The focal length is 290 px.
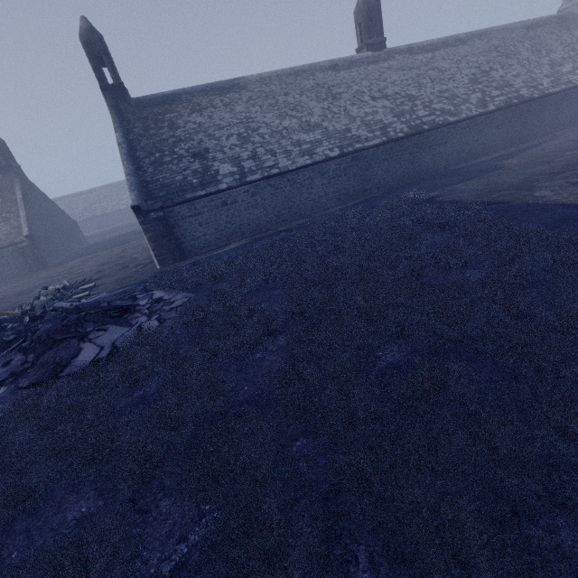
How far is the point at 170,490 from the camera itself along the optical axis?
369 centimetres

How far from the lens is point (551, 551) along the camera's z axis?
225 cm

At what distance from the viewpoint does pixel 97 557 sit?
2.97 metres

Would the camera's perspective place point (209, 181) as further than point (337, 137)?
No

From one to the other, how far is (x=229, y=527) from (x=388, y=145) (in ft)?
65.9

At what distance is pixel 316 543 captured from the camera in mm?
2500

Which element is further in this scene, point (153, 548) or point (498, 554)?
point (153, 548)

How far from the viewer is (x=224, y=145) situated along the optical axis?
54.4 ft

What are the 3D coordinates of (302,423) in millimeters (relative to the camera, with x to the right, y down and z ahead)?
(181, 1735, 3738)

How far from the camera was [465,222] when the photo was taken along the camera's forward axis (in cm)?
841

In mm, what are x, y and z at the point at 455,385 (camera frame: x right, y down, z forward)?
(1982, 1144, 3438)

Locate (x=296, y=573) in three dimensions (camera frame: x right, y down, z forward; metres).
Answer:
(0.06, 2.24, 2.28)

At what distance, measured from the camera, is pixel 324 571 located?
8.12 ft

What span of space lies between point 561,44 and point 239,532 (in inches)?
1545

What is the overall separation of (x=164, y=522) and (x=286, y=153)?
17024 millimetres

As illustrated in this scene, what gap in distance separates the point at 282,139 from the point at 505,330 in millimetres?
16340

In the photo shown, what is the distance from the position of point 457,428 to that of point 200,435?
322 centimetres

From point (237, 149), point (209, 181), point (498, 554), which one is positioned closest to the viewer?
point (498, 554)

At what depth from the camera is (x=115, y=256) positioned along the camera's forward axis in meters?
22.8

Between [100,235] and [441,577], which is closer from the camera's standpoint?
[441,577]

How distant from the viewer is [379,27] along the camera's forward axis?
21938mm

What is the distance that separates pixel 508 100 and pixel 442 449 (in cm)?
2672

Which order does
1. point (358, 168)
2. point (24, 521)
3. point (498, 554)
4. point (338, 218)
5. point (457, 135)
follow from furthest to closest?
point (457, 135) > point (358, 168) > point (338, 218) > point (24, 521) > point (498, 554)
